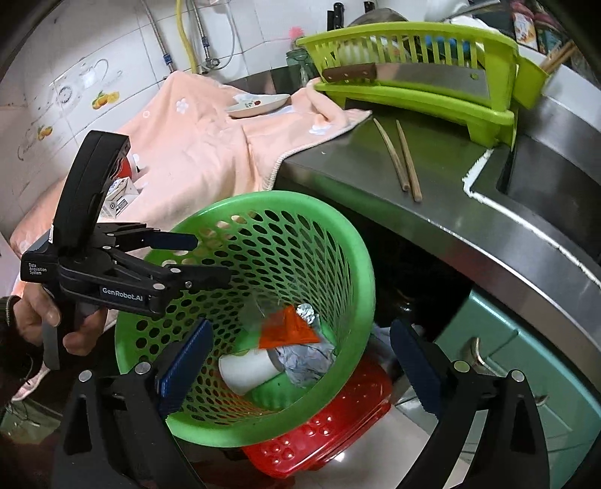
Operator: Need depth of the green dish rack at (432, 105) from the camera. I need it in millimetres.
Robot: 247 millimetres
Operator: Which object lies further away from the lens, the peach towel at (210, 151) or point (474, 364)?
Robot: The peach towel at (210, 151)
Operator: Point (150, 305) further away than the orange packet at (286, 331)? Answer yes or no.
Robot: No
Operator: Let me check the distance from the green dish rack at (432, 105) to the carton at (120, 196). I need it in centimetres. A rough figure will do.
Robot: 51 centimetres
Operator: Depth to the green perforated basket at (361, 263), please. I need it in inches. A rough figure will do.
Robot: 7 inches
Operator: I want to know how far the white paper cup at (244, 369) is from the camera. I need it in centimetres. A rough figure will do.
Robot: 32 centimetres
